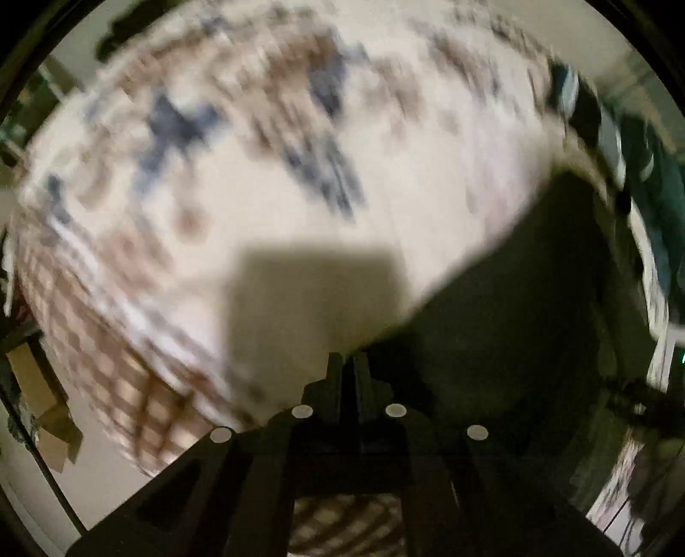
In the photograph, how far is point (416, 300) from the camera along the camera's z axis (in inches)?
7.47

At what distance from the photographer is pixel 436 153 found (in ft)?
0.710

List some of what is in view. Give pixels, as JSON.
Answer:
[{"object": "dark green garment", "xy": [514, 309]}]

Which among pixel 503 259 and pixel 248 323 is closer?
pixel 248 323

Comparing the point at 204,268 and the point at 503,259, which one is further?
the point at 503,259

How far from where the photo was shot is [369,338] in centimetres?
17.9

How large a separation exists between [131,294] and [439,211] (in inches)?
10.04

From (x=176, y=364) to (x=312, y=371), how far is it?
0.095 m

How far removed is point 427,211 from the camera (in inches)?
8.02

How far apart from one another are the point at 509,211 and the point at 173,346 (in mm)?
322

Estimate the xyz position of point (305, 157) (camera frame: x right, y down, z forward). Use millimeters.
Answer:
(-30, -104, 188)

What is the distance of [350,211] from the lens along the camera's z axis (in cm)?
18.9

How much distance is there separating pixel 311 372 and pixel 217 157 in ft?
0.586

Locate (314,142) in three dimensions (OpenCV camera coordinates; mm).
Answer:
(-25, -121, 191)

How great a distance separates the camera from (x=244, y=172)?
177 mm

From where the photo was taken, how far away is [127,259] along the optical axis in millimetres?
147

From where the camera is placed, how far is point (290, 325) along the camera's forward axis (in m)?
0.168
